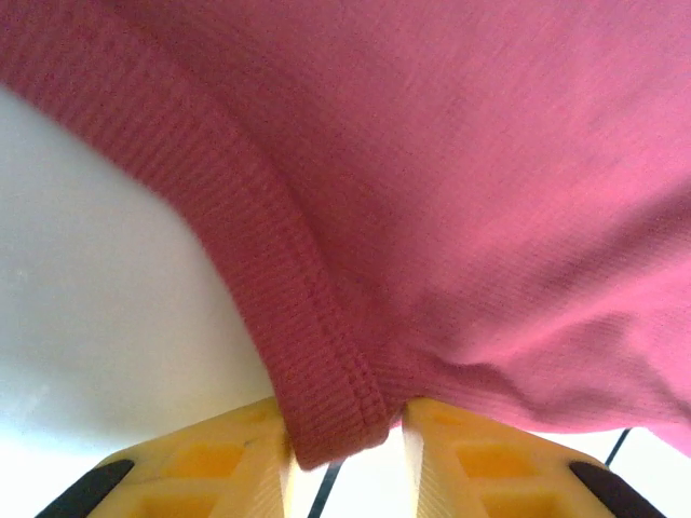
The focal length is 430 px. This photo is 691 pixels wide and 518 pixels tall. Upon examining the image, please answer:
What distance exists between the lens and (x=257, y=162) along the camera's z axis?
7.5 centimetres

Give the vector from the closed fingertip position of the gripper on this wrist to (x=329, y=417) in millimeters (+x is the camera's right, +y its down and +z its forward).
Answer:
(-4, -4, -12)

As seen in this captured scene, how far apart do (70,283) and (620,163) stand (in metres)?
0.118

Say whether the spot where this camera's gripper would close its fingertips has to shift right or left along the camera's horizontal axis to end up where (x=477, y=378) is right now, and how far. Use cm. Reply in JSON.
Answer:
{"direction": "right", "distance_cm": 3.0}

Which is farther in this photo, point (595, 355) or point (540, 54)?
point (595, 355)

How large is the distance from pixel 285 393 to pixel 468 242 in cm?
4.9

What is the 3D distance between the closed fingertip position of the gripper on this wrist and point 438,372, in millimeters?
22

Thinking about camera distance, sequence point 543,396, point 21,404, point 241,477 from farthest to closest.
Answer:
point 543,396
point 21,404
point 241,477

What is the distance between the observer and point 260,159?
7.5cm

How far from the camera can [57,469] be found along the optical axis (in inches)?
3.46

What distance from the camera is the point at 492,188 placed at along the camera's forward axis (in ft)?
0.297

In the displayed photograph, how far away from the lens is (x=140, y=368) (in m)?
0.086

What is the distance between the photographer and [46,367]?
8.0 centimetres

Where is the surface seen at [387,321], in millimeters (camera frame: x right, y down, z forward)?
(9, 13, 92)

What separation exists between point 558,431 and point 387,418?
0.054 metres

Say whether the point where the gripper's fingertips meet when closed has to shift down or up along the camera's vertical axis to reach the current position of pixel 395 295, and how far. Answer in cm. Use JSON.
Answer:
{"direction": "up", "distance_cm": 2.7}

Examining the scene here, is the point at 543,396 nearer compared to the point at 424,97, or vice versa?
the point at 424,97

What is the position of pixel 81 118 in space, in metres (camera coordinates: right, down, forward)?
(-0.041, -0.023, 0.067)

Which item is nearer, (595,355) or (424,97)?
(424,97)

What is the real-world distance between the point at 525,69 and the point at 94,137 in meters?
0.079

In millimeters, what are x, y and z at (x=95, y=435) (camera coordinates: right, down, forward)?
(-51, 36, 88)

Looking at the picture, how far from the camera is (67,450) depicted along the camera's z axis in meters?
0.087

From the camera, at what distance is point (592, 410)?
0.110m

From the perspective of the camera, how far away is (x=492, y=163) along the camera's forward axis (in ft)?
0.291

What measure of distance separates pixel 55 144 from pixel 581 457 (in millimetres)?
97

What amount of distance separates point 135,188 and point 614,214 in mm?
105

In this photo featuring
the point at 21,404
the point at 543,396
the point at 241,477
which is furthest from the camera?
the point at 543,396
